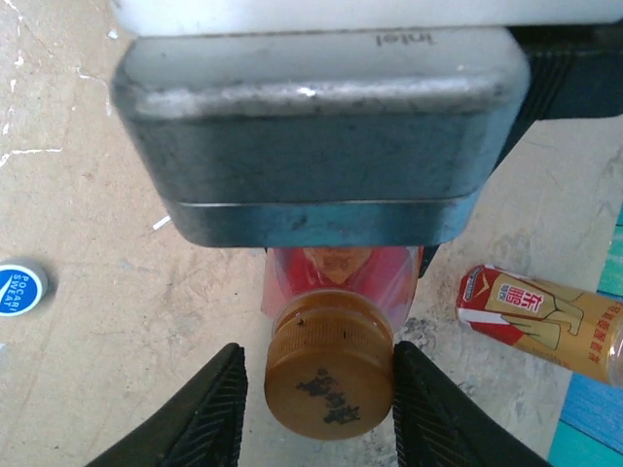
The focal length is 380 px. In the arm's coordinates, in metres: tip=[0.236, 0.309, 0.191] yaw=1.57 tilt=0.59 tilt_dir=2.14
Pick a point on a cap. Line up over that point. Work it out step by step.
Cap: at (329, 372)
Spot straight below the gripper: (317, 361)
Offset right in the picture ≈ -0.004 m
Offset up in the picture ≈ 0.004 m
Picture right, in the arm's axes = (cos(yaw), sin(yaw)) = (cos(1.57), sin(1.57)) = (0.001, 1.000)
Picture up, in the arm's axes = (-sin(yaw), cos(yaw)) = (-1.000, 0.001)
Move = offset right × picture right + offset up × picture up = -0.004 × (0.001, 1.000) + 0.004 × (-1.000, 0.001) = (-0.004, -0.004) m
New position = tip + move = (0.236, 0.309) + (-0.004, -0.004) = (0.232, 0.305) m
Length of the move = √((-0.004)² + (-0.004)²) = 0.006 m
Lined up before moving (within 0.02 m)? 0.006 < 0.02, so yes
